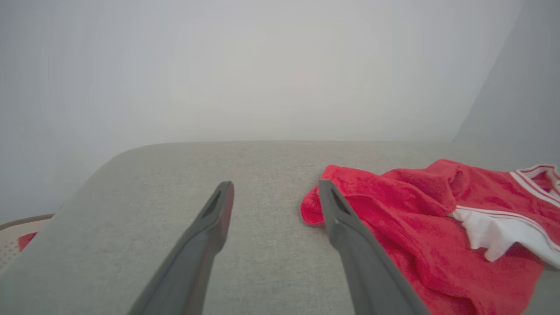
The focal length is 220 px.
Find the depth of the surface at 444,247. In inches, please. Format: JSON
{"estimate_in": 9.0}
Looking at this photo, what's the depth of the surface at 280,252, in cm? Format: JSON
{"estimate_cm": 23.5}
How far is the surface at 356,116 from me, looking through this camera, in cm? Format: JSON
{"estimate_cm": 64.6}
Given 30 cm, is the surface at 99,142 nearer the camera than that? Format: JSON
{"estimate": false}
